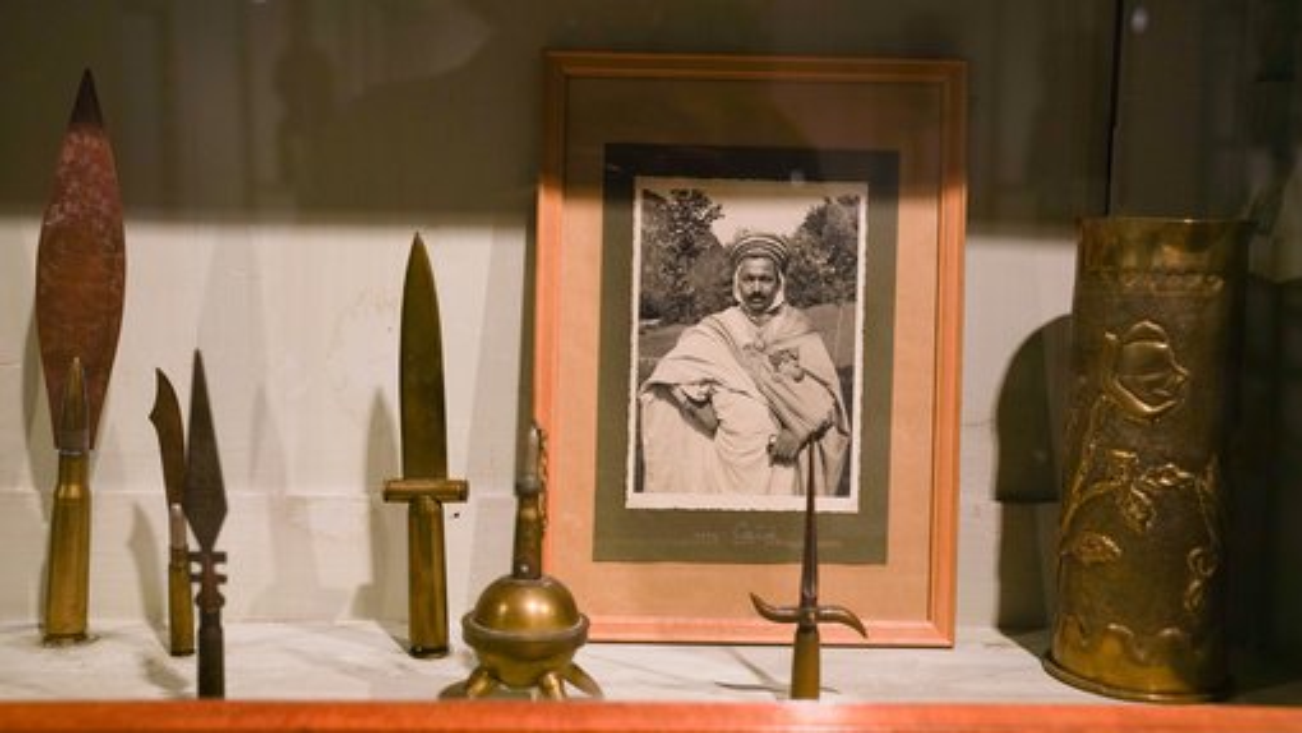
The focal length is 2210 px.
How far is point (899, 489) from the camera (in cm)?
117.5
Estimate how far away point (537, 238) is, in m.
1.169
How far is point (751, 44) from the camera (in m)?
1.170
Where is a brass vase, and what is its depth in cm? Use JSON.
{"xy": [1147, 458], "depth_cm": 108.3}
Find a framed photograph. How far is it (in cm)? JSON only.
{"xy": [749, 338], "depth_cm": 117.2}
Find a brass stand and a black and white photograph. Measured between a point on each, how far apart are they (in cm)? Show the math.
Brass stand: at (527, 614), depth ~ 104.5 cm
Black and white photograph: at (746, 343), depth ~ 117.2 cm
Gap across the image ~ 16.9 cm
Depth gap = 117.2 - 104.5 = 12.7 cm
Total distance = sqrt(gap across the image**2 + depth gap**2) = sqrt(16.9**2 + 12.7**2) = 21.1 cm
